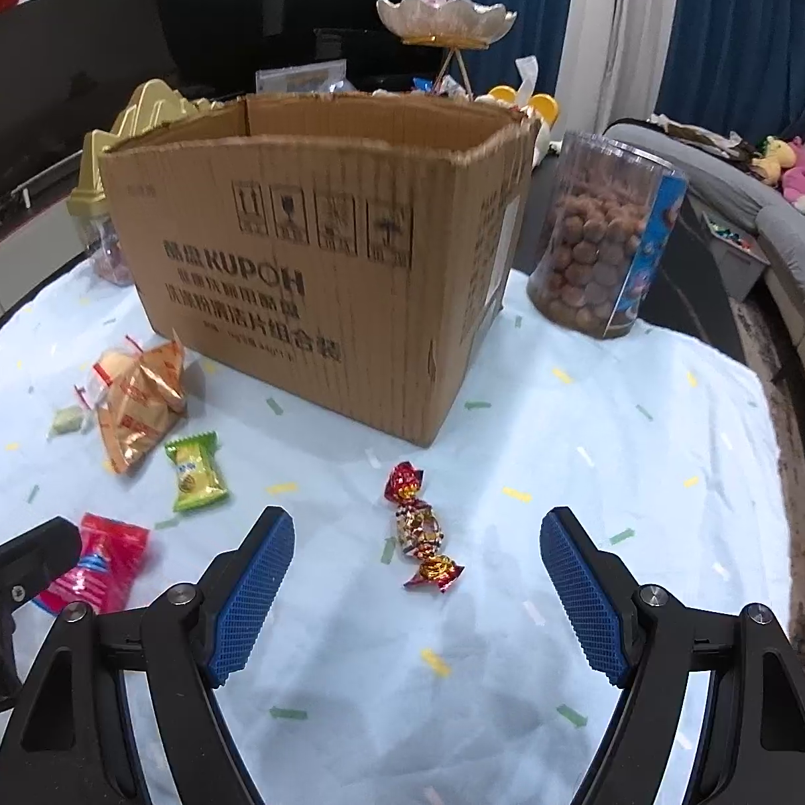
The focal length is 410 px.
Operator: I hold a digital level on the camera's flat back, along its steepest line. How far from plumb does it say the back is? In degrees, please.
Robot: 49
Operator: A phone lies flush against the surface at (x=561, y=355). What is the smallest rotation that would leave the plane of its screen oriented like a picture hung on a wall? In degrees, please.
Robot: 90
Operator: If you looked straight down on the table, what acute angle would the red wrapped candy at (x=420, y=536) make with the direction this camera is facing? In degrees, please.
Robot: 21
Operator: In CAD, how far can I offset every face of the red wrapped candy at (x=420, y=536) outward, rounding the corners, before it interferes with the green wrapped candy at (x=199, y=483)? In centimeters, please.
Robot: 8.0
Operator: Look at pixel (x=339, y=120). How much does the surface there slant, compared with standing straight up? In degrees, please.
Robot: 3
